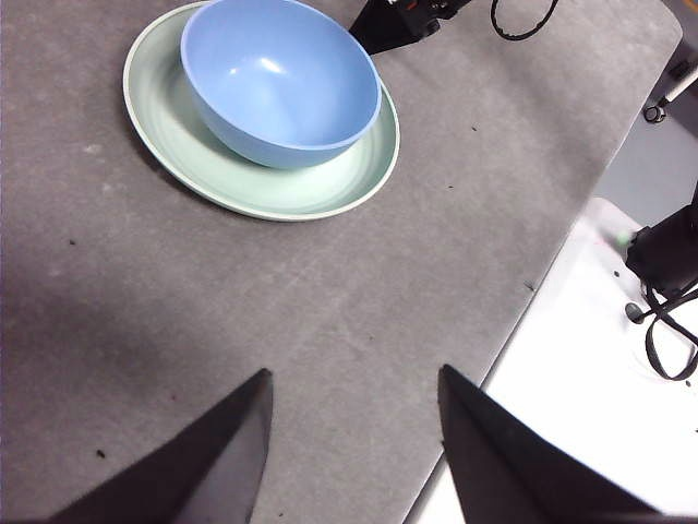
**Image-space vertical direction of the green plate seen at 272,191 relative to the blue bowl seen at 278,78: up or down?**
down

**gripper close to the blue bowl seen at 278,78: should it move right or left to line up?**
left

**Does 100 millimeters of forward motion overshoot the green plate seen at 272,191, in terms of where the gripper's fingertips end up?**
no

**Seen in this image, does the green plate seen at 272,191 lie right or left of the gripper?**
left

